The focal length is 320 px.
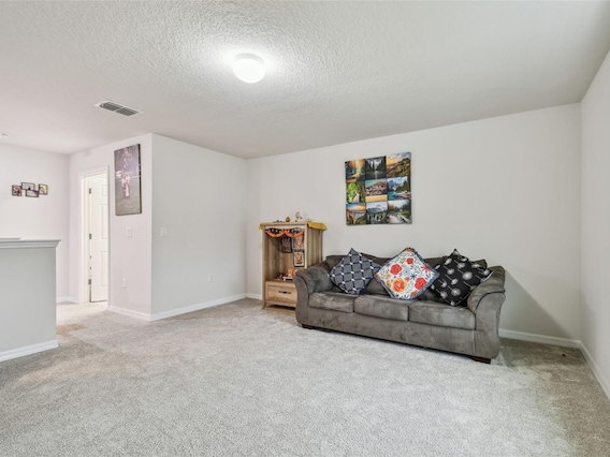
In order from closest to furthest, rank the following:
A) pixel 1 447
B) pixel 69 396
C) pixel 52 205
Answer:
pixel 1 447 < pixel 69 396 < pixel 52 205

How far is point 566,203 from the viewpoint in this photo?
3168 mm

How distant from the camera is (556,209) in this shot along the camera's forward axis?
3.21m

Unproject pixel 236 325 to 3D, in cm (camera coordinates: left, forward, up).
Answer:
(82, 385, -117)

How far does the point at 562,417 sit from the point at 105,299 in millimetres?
6071

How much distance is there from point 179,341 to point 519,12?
3820 millimetres

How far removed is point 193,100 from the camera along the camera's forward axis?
3.10m

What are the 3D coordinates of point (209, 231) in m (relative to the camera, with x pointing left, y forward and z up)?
(1.48, 5.00, -0.04)

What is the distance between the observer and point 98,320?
417 cm

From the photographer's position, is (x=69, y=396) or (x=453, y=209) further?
(x=453, y=209)

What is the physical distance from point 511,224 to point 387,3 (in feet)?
8.92

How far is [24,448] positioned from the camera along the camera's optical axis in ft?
5.46

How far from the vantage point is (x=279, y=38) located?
2.11m

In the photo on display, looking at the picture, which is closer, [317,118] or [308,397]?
[308,397]

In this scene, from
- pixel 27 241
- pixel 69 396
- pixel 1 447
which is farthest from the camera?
pixel 27 241

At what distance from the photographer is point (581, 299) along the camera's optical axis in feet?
9.91

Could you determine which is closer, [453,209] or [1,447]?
[1,447]

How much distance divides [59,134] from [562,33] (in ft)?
17.7

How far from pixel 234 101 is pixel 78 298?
4.38 metres

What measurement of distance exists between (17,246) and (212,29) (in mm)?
2742

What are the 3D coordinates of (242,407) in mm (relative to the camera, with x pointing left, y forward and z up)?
(400, 2037, -1144)

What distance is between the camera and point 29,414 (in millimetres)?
1984

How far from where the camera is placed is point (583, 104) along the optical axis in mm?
2984
